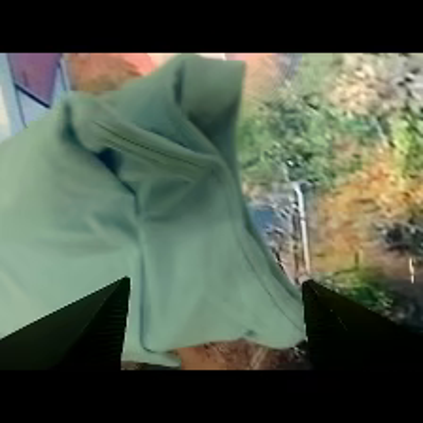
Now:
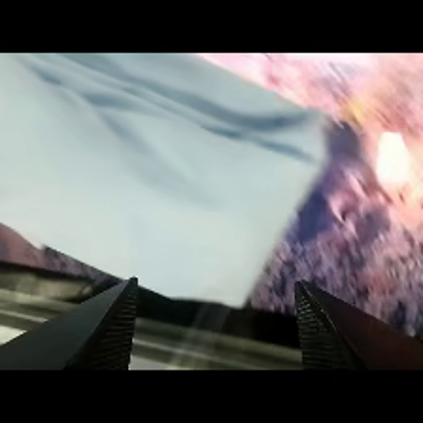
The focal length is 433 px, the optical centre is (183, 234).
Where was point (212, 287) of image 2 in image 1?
out of view
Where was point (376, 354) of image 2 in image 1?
on the gripper
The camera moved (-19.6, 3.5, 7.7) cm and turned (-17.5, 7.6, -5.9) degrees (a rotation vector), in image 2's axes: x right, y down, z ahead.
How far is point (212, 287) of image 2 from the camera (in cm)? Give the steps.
Match in image 1: out of view, so can't triangulate
Depth ≈ 34.3 cm
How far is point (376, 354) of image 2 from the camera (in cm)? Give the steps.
Match in image 1: it moves with the camera, so can't triangulate
Depth ≈ 12.0 cm
